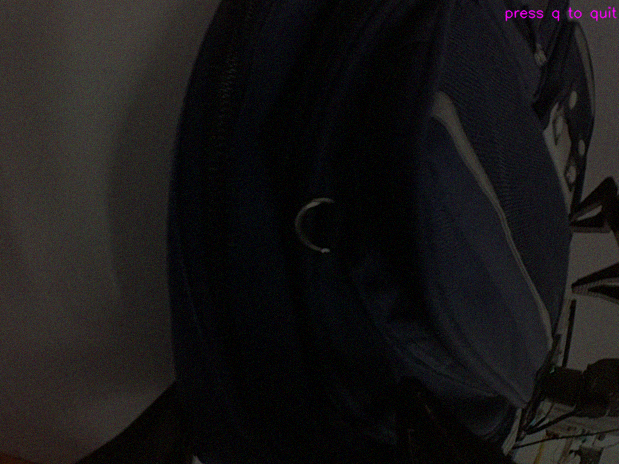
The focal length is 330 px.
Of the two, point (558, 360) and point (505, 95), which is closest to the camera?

point (505, 95)

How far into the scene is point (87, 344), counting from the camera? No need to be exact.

81 mm

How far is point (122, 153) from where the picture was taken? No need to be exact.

87 mm

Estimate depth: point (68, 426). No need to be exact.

74 mm

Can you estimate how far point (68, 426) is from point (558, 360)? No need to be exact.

773 mm

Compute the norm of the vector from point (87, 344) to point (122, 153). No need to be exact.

59 mm

